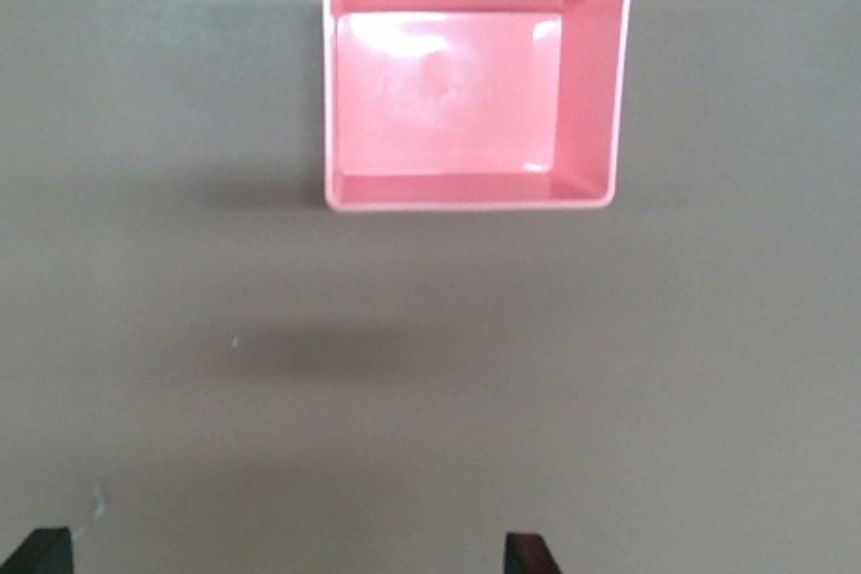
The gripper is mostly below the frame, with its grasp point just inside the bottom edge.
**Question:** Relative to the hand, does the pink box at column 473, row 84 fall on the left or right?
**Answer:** The answer is right.

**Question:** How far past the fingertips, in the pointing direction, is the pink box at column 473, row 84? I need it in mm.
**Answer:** Around 267 millimeters to go.

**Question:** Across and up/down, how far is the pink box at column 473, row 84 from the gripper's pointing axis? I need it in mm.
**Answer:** You'd move 86 millimeters right and 143 millimeters up.

